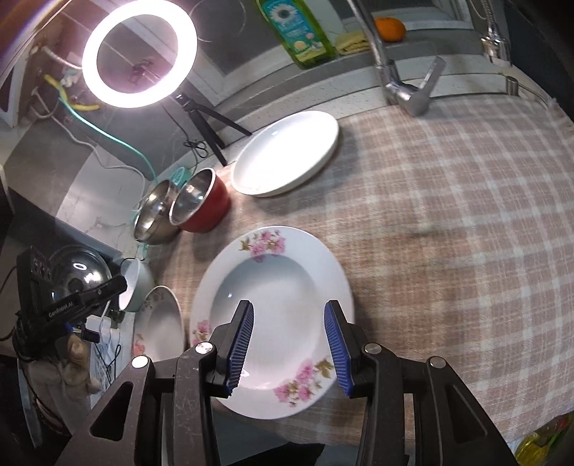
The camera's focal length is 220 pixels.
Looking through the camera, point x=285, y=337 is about 21.1 cm away.
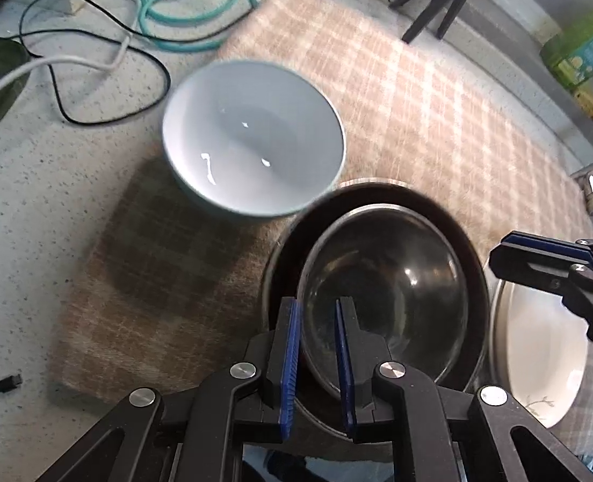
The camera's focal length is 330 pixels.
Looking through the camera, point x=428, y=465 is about 4.8 cm away.
